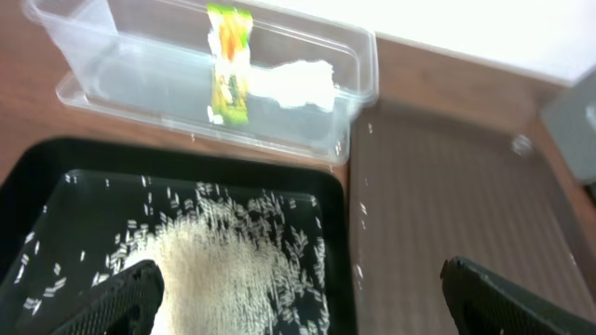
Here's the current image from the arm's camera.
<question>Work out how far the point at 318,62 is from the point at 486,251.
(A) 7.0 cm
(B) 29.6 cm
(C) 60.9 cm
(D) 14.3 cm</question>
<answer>B</answer>
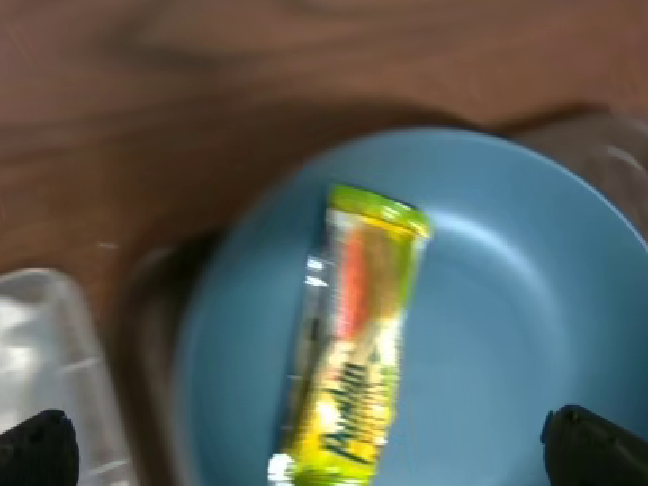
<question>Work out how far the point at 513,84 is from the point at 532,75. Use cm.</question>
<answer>1.3 cm</answer>
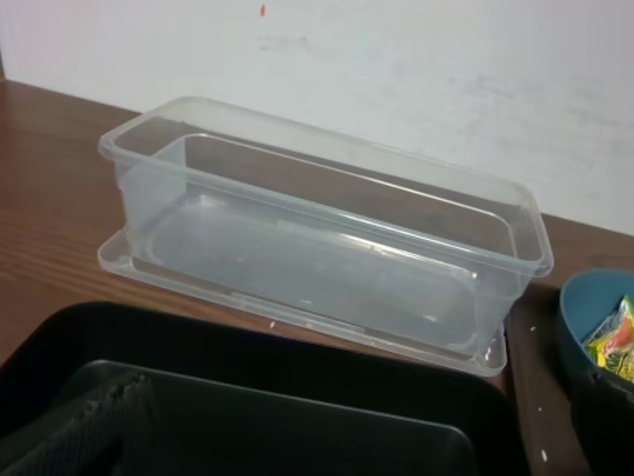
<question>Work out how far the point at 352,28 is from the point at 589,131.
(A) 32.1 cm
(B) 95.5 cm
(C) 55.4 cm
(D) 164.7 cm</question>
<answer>A</answer>
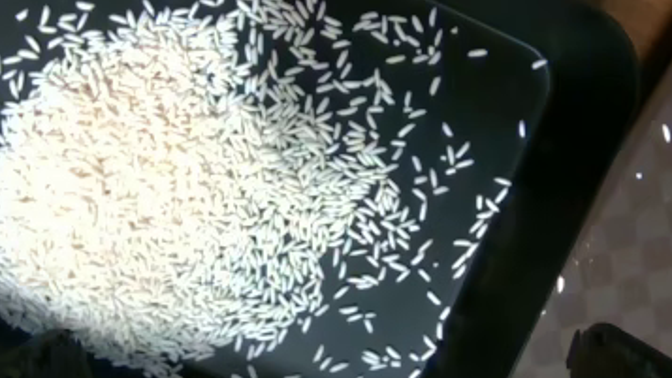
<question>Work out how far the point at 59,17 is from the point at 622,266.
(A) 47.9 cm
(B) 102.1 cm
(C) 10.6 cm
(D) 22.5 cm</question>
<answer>D</answer>
